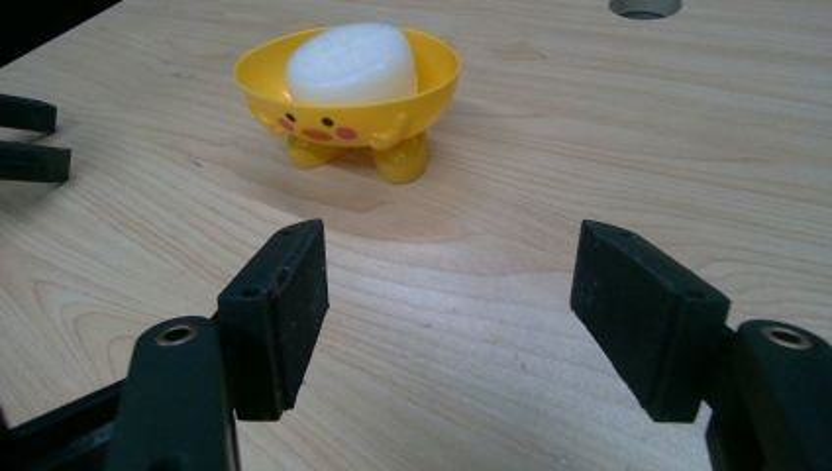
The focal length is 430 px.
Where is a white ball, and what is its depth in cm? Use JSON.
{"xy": [350, 67], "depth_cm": 19.8}
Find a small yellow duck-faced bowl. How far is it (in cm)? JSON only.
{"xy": [385, 126], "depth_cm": 20.0}
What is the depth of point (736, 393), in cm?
6.4
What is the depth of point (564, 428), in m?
0.149
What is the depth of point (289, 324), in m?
0.077
